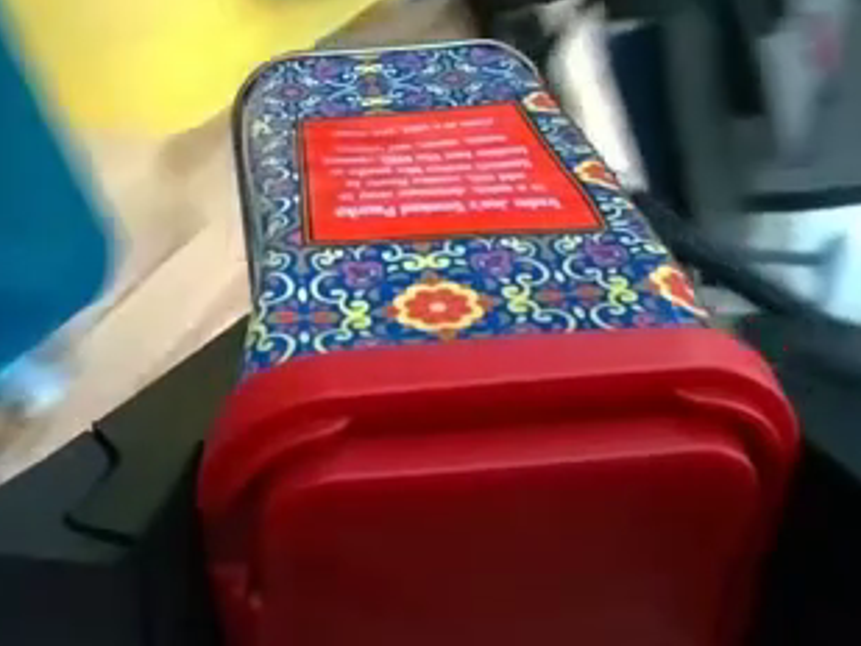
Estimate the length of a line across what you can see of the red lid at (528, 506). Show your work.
True size ≈ 4.3 cm
Endpoints: (202, 506), (776, 506)
Size in pixels = 776 - 202 = 574 px
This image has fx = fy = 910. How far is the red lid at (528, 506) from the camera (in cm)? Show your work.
Distance = focal length × true size / size in pixels = 910 × 4.3 / 574 = 6.8 cm
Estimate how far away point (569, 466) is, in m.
0.065
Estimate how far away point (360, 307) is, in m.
0.075
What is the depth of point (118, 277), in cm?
38.2
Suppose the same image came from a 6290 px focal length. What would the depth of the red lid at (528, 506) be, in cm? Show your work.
Distance = focal length × true size / size in pixels = 6290 × 4.3 / 574 = 47.1 cm
